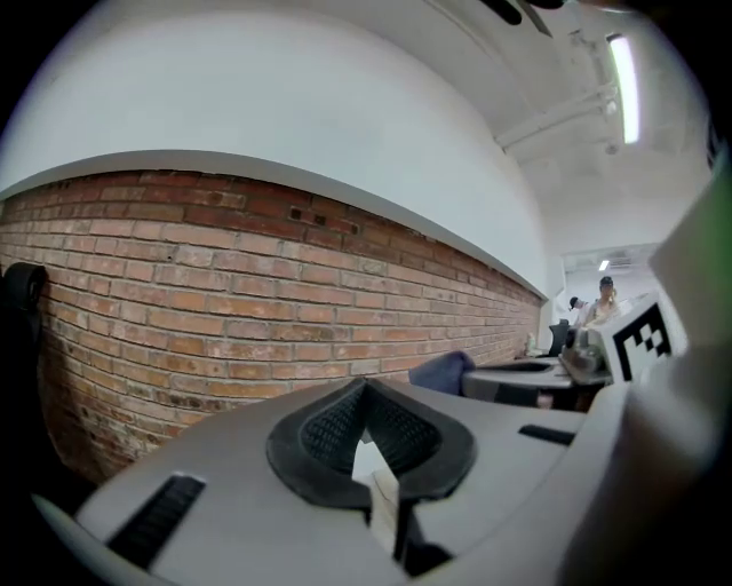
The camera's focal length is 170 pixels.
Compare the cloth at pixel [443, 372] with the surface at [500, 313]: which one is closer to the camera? The cloth at pixel [443, 372] is closer.
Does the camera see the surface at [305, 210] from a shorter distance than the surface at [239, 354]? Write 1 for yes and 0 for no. 0
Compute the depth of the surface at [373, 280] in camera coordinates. 596 mm or so.
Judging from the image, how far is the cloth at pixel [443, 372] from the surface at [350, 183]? approx 459 mm
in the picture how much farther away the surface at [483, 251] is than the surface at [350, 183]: It's 312 mm deeper.
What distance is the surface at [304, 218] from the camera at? That's 491 mm.
